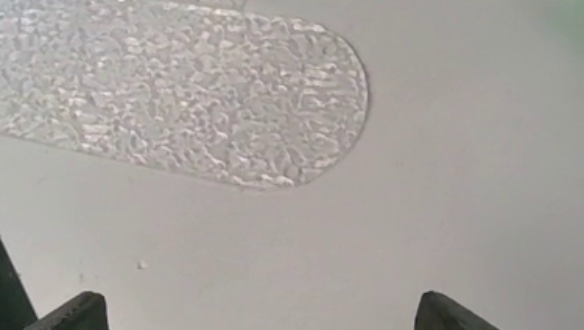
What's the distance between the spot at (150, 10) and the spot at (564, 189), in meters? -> Approximately 0.290 m.
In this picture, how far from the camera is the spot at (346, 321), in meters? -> It's about 0.355 m away.
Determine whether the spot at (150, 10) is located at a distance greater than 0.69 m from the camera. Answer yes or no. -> No.
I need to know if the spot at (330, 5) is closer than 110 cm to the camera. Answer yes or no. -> Yes.
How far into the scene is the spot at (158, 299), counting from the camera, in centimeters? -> Roughly 38.0 cm from the viewpoint.
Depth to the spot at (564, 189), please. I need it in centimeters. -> It's about 36.5 cm away.
